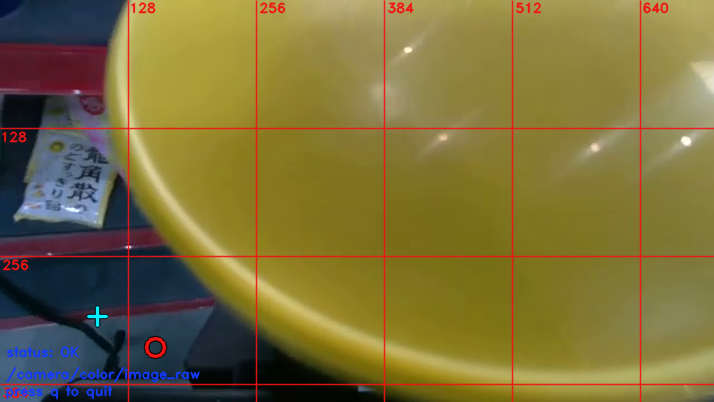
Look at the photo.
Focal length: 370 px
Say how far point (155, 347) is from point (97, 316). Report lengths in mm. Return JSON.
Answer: {"answer_mm": 181}
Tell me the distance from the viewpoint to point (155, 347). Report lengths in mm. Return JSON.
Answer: {"answer_mm": 1054}
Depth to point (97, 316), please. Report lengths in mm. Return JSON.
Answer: {"answer_mm": 970}
